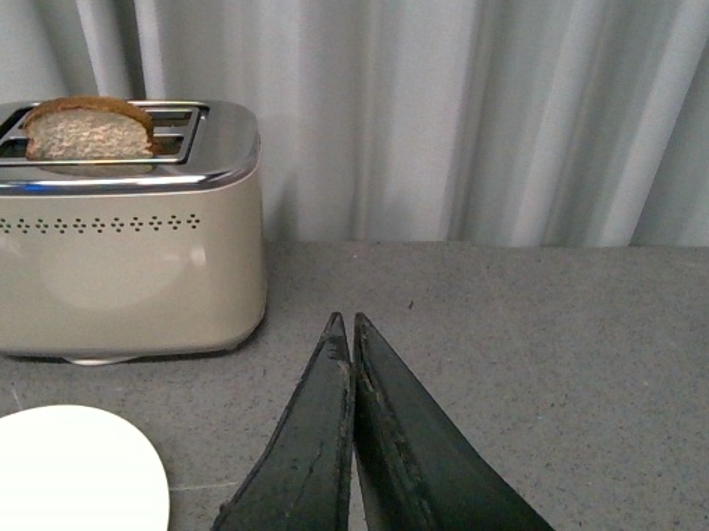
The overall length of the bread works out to 9.1 cm.
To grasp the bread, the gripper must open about 4.5 cm.
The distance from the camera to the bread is 39.4 cm.
